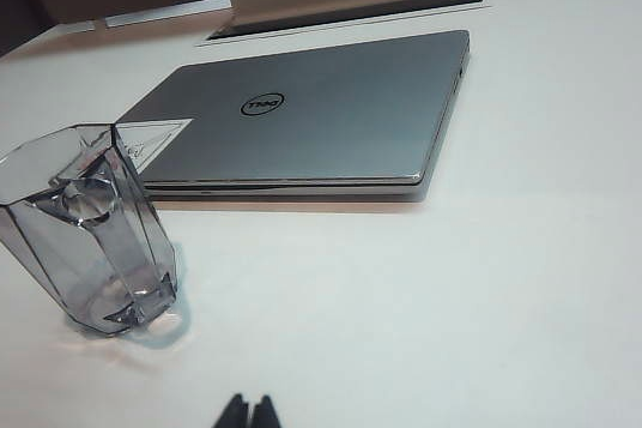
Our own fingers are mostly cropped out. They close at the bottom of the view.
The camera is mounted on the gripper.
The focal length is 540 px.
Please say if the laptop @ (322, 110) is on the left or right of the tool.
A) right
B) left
A
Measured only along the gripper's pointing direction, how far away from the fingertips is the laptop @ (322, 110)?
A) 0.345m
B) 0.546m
A
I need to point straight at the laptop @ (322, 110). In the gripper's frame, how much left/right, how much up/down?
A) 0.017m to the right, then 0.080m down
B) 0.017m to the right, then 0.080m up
A
